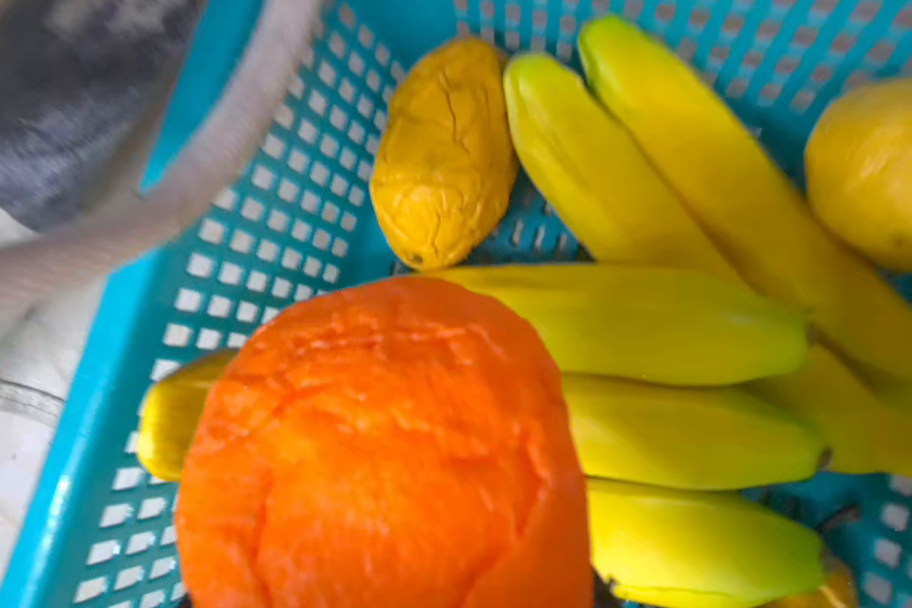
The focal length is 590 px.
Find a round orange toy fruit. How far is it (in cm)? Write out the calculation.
Position in the image: (388, 548)
Opposite edges: (178, 537), (588, 537)
Apparent span = 588 − 178 = 410 px
Actual span ≈ 4.8 cm
Distance from the camera = focal length × actual span ÷ apparent span = 590 × 4.8 ÷ 410 = 6.9 cm
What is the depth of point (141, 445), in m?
0.15
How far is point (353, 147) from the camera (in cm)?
24.0
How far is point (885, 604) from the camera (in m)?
0.18
